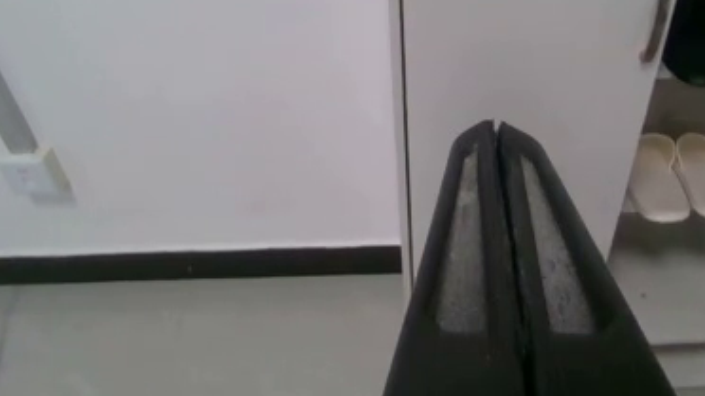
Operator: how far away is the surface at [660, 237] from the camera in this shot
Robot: 93.2 cm
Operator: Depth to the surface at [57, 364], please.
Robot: 105.3 cm
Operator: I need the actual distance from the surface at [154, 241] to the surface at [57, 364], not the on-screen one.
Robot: 22.9 cm
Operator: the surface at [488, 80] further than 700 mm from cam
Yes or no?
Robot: no
